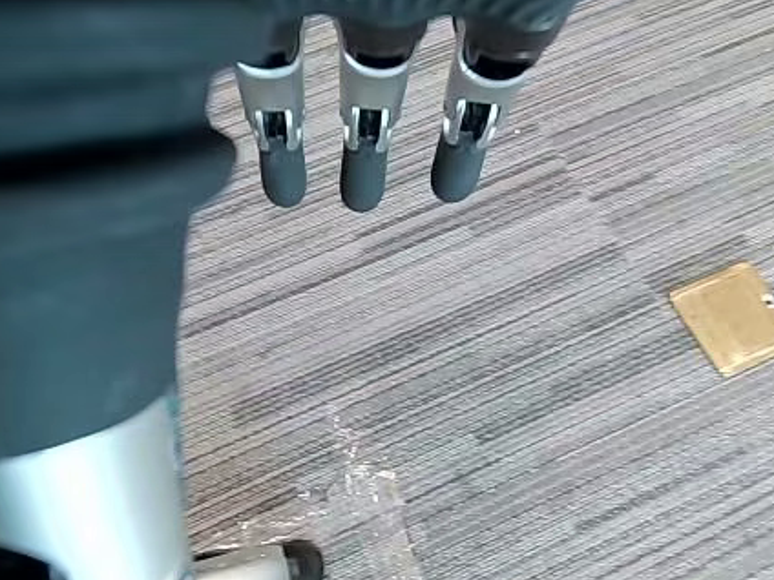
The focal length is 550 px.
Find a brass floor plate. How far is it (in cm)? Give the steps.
Pixel: (738, 318)
Opposite edges: (708, 277), (765, 360)
Size in pixels = √((765 − 708)² + (360 − 277)²) = 101 px
Actual size ≈ 12.5 cm
Depth = focal length × actual size ÷ size in pixels = 550 × 12.5 ÷ 101 = 68.1 cm
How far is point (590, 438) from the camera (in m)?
0.681
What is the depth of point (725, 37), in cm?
87.5
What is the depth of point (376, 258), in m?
0.774
